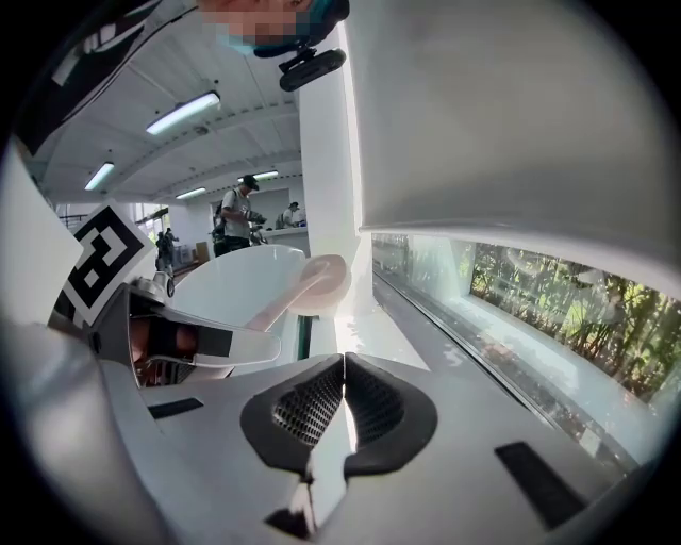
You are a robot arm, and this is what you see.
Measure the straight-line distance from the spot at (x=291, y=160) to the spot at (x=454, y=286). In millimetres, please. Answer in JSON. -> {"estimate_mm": 4371}
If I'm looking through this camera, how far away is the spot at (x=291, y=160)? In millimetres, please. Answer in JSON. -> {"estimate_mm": 3405}
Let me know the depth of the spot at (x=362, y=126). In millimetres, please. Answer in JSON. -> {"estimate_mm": 358}
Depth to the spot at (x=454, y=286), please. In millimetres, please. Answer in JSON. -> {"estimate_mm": 621}
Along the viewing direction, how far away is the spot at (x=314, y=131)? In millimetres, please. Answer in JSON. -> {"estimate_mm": 413}
